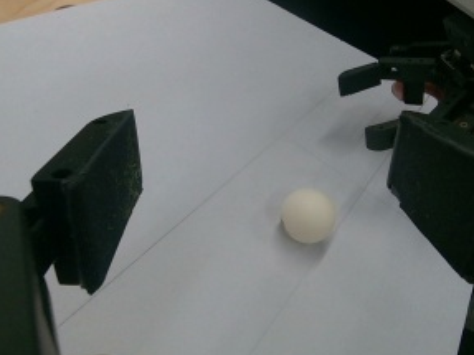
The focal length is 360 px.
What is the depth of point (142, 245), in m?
0.24
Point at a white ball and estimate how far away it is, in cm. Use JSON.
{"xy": [308, 207], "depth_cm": 24.8}
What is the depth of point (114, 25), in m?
0.42
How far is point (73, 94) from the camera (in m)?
0.33
